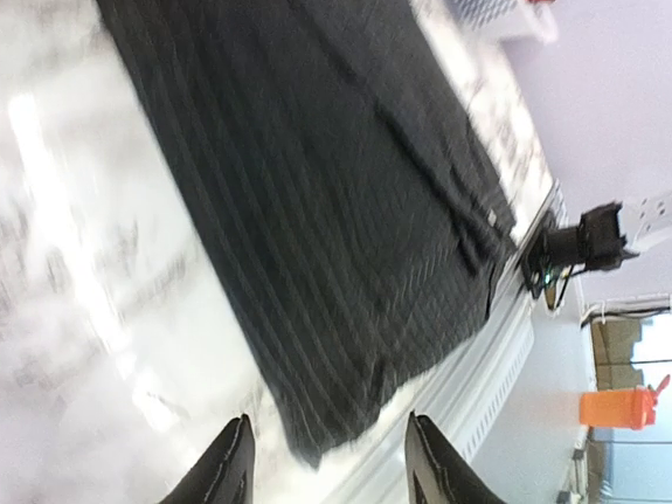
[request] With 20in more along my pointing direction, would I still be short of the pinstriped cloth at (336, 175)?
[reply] nope
